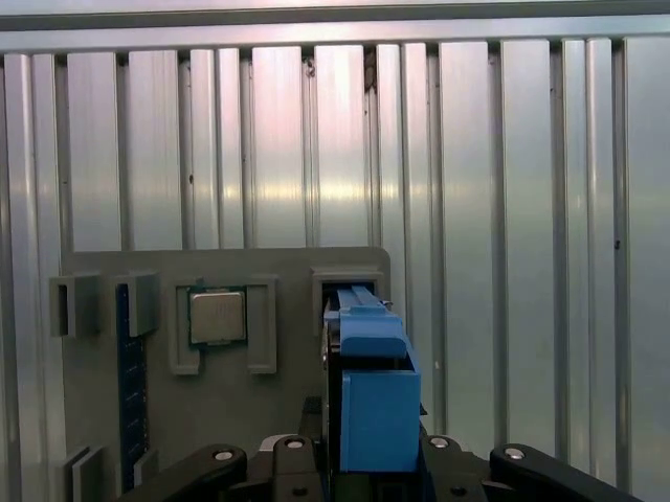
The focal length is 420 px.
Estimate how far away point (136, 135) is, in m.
0.267
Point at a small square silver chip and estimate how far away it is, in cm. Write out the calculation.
Location: (217, 311)
Edges: (218, 290), (218, 344)
Apparent size = 344 - 290 = 54 px
Physical size ≈ 3.3 cm
Distance from the camera = focal length × physical size / apparent size = 420 × 3.3 / 54 = 25.7 cm
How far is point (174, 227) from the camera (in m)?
0.268
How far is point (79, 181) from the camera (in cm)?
26.7
